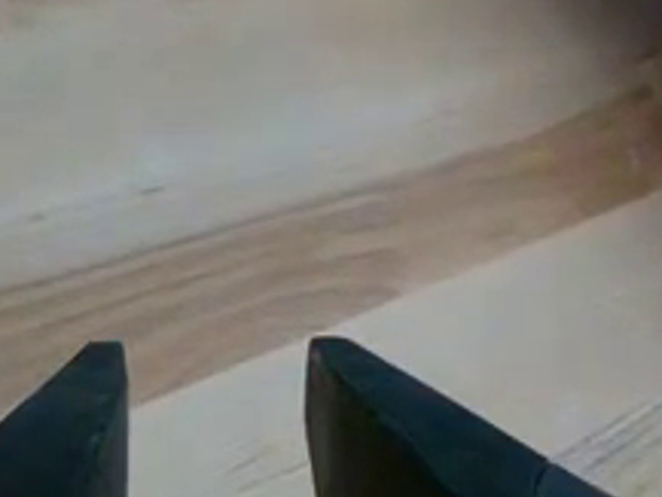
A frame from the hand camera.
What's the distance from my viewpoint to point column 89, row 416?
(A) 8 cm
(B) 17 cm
A

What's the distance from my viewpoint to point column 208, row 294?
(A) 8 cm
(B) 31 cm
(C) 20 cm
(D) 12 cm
C

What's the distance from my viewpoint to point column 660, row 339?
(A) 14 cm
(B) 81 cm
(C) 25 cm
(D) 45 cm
C

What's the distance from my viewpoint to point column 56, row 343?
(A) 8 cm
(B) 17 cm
B

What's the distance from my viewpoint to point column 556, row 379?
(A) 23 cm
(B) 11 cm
A

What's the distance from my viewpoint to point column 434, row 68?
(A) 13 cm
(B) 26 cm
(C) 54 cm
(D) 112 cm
B

